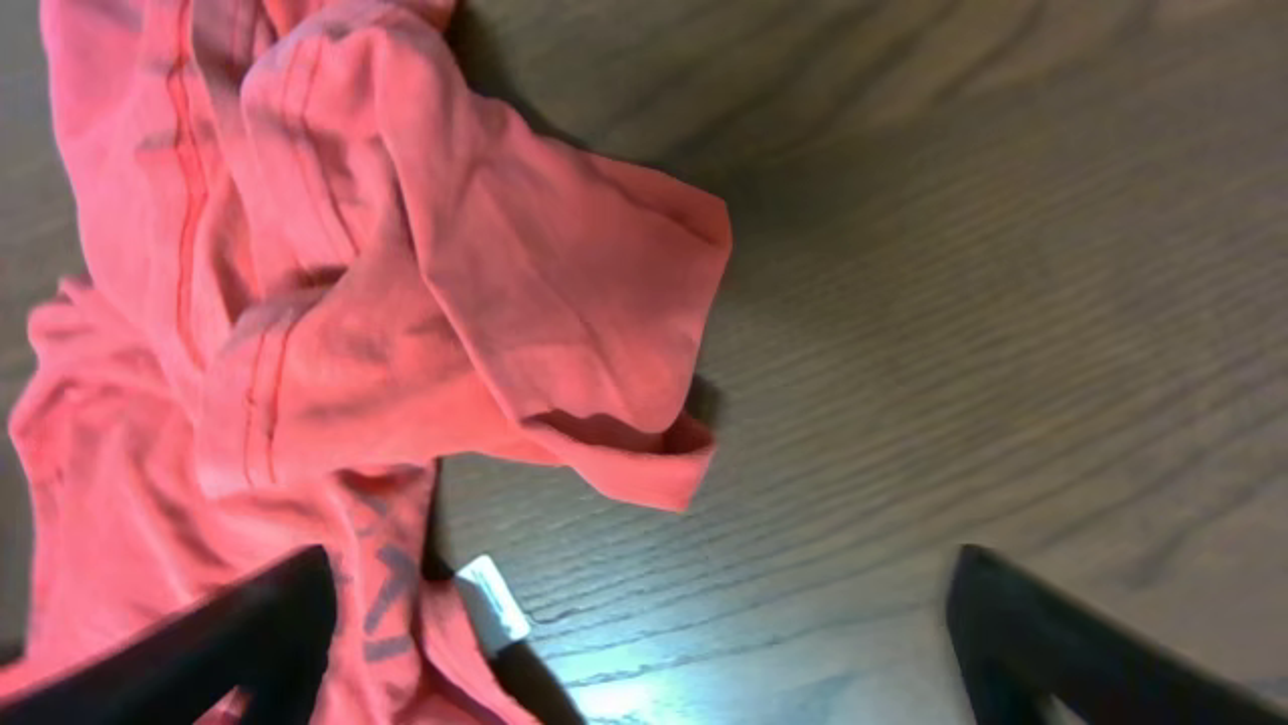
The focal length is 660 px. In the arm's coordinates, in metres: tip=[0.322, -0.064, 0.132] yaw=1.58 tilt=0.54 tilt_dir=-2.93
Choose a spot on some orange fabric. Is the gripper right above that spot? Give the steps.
Orange fabric: pixel (405, 288)
Where the gripper would land: (683, 499)
Error right in the picture ≈ -0.092 m
Error up in the picture ≈ 0.070 m
Picture right, in the arm's axes = (cos(yaw), sin(yaw)) = (cos(1.58), sin(1.58)) = (-0.009, 1.000)
Picture up, in the arm's axes = (-sin(yaw), cos(yaw)) = (-1.000, -0.009)
Move = error right * picture right + error up * picture up = -0.092 * (-0.009, 1.000) + 0.070 * (-1.000, -0.009) = (-0.069, -0.093) m
Target = tip + move = (0.322, -0.064) + (-0.069, -0.093) = (0.253, -0.157) m
Length of the move = sqrt((-0.069)^2 + (-0.093)^2) = 0.116 m
Lined up (within 0.02 m)? 0.116 >= 0.02, so no
